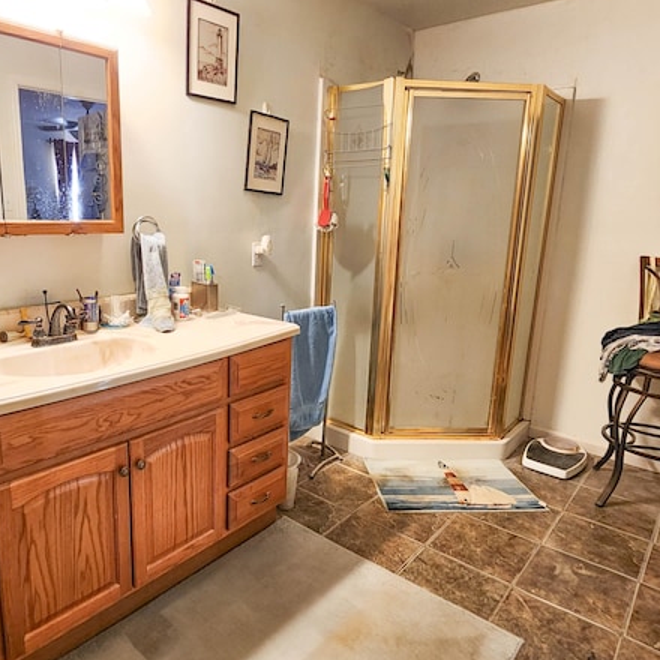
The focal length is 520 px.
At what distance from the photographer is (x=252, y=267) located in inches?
99.3

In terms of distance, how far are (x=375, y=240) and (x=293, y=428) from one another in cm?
104

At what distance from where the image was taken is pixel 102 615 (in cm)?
151

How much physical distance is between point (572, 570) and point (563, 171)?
2.00 metres

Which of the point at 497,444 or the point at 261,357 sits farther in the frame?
the point at 497,444

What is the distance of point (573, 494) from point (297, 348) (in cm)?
151

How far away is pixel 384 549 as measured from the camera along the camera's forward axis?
81.5 inches

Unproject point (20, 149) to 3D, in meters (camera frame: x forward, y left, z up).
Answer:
(1.54, 0.97, 0.56)

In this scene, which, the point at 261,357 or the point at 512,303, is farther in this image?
the point at 512,303

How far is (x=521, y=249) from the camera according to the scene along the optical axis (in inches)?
108

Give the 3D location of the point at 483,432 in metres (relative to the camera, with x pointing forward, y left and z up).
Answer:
(2.93, -0.82, -0.56)

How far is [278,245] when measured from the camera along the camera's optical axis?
265 centimetres

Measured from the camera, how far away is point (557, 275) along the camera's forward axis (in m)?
3.05

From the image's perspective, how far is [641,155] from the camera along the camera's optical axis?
2.75m

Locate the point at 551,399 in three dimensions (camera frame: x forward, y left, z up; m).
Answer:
(3.16, -1.26, -0.41)

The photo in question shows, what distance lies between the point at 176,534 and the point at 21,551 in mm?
507

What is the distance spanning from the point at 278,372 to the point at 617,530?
5.30ft

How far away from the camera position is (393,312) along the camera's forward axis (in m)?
2.73

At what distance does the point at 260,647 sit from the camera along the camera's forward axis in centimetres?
155

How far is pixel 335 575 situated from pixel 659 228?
227cm
